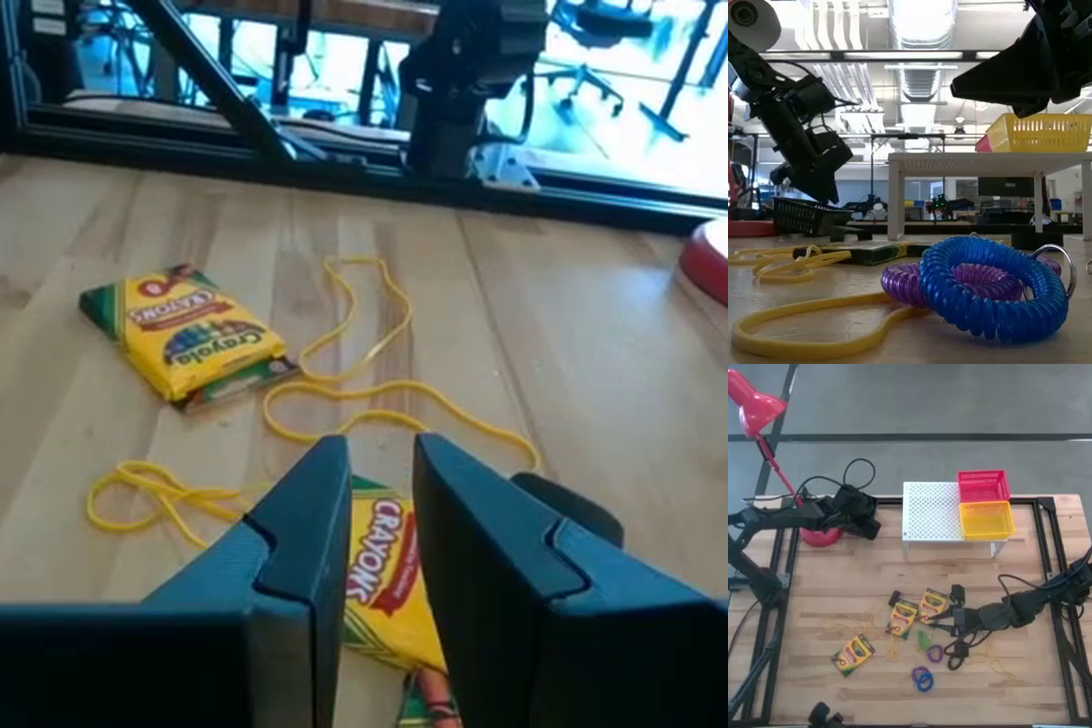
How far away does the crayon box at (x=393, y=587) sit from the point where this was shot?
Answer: Around 0.241m.
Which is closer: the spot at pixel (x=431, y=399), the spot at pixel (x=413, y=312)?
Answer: The spot at pixel (x=431, y=399).
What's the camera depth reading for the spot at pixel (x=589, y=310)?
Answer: Around 0.457m.
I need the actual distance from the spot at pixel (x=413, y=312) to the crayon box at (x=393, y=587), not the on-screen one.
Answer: Around 0.212m.
